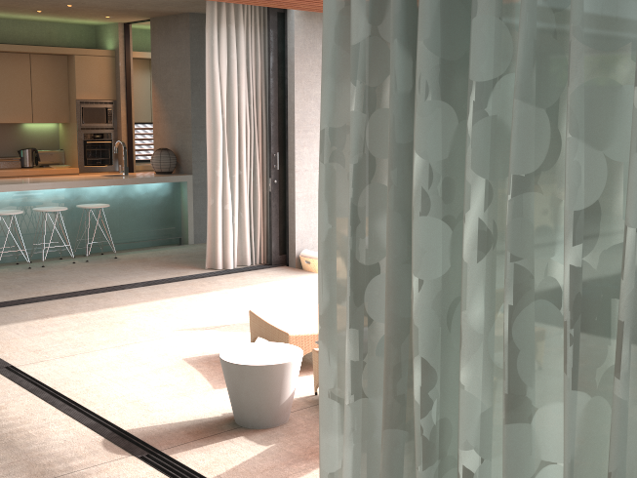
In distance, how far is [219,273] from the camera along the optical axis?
9.35 metres

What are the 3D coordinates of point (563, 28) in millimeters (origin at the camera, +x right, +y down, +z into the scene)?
(581, -500, 1999)

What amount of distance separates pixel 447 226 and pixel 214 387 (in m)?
3.64

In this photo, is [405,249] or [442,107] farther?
[405,249]

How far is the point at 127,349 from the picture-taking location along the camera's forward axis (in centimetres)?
653

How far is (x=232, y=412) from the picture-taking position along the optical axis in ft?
16.9

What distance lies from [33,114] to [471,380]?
36.3ft

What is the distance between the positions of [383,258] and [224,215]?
7.04 meters

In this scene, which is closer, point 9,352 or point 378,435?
point 378,435

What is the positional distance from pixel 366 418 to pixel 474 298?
0.62 meters

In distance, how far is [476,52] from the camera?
2.12 meters

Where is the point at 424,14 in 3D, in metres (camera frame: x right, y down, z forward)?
(0.27, -0.58, 2.18)

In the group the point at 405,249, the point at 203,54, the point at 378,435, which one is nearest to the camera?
the point at 405,249

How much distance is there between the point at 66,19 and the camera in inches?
474

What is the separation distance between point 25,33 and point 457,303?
11439mm

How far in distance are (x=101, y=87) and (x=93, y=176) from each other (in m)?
2.03

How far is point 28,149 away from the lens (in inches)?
487

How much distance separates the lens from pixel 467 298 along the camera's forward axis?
2.19 metres

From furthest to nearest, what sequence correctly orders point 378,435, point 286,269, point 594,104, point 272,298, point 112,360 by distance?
point 286,269 → point 272,298 → point 112,360 → point 378,435 → point 594,104

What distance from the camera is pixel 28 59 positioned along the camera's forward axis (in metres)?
12.1

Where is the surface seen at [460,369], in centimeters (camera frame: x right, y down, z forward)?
(37, 34, 224)

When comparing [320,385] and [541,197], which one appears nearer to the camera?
[541,197]

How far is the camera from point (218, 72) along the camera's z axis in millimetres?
9303
